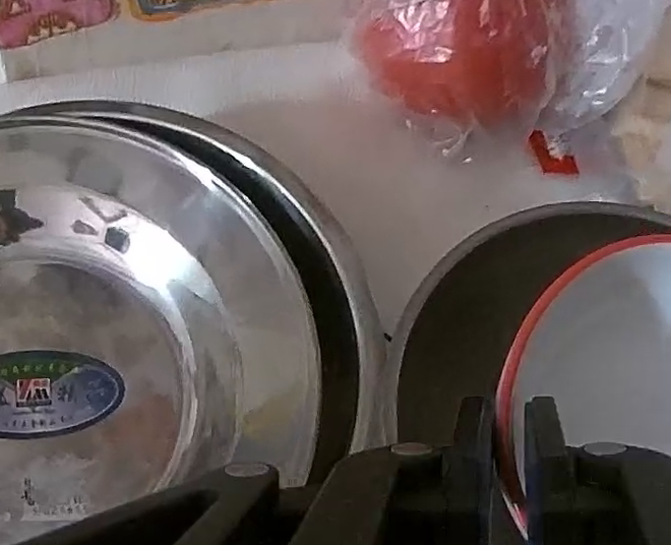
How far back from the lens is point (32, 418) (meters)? Close to 0.190 meters.
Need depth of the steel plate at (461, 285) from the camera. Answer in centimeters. Roughly 17.7 centimeters.
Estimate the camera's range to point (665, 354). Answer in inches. Somewhere near 6.6 inches.
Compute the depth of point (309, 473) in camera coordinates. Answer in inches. 6.6 inches or so.
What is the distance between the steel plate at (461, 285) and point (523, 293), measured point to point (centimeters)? I get 1.6 centimeters.
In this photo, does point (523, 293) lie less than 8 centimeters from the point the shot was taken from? no
